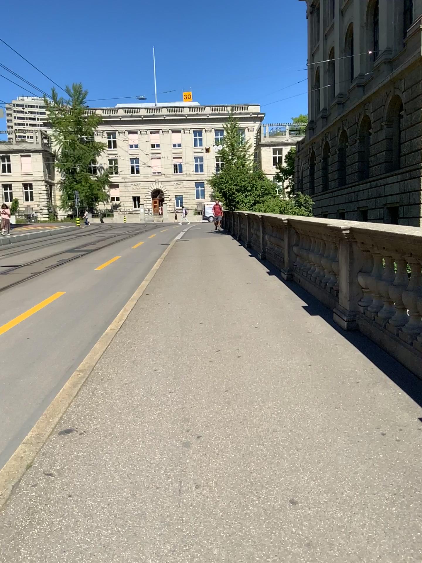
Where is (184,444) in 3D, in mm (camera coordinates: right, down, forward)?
(-157, 948, 2705)

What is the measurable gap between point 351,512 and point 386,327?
2218mm

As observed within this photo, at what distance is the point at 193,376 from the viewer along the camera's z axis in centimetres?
363

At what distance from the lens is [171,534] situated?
1977 mm

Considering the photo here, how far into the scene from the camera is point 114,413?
3.11 metres

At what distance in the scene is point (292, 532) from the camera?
1941mm

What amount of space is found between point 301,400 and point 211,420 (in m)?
0.63

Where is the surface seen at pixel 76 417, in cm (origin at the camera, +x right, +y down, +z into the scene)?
(-88, 90, 307)

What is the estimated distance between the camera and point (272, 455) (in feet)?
8.28

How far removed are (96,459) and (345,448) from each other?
4.46 ft

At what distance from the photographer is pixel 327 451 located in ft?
8.28

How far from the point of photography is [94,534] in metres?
2.00

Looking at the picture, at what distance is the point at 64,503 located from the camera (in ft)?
7.31

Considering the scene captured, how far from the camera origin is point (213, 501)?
7.12 ft

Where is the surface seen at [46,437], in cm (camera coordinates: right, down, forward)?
(-101, 97, 287)
